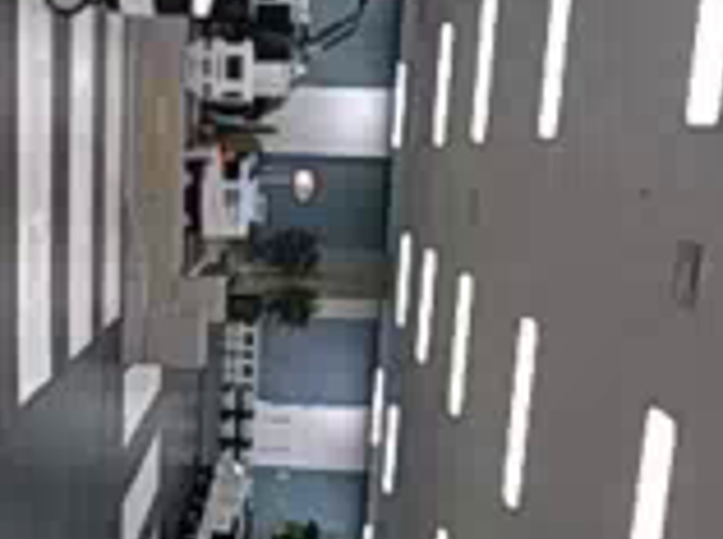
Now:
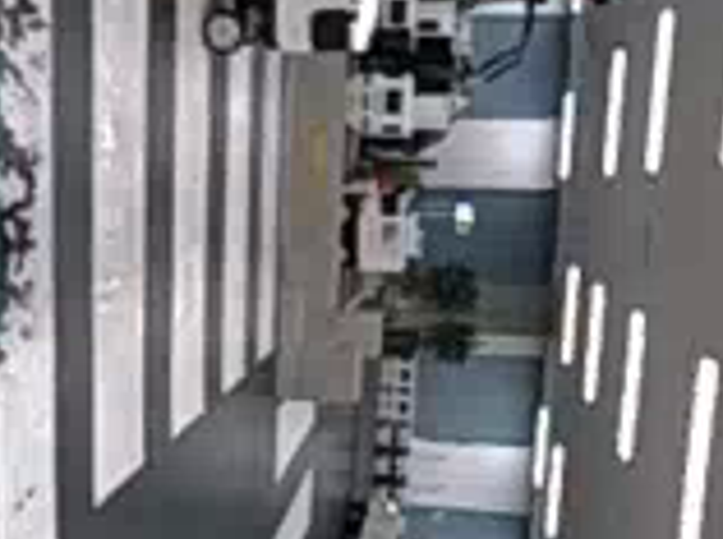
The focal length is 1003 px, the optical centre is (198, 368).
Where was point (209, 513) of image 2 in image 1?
[59, 477]
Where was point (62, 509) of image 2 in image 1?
out of view
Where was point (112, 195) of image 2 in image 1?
out of view
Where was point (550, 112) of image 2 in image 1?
[383, 82]
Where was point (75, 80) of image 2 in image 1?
out of view
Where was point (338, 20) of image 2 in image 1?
out of view
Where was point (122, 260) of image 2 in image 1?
out of view
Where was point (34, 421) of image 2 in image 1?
out of view
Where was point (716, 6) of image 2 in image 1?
out of view
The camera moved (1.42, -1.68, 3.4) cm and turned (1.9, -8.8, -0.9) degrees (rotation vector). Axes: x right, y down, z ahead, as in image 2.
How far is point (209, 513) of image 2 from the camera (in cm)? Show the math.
Match in image 1: (59, 477)
Lens distortion: small
Corrected for the turn = (59, 477) rotated by (-1.9, 8.8, 0.9) degrees = (212, 509)
Parallax in y = 509 − 513 = -4 px, too small to triangulate
Depth by eye ≈ 506.8 cm
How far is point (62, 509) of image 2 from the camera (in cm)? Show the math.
Match in image 1: out of view, so can't triangulate
Depth by eye ≈ 307.1 cm
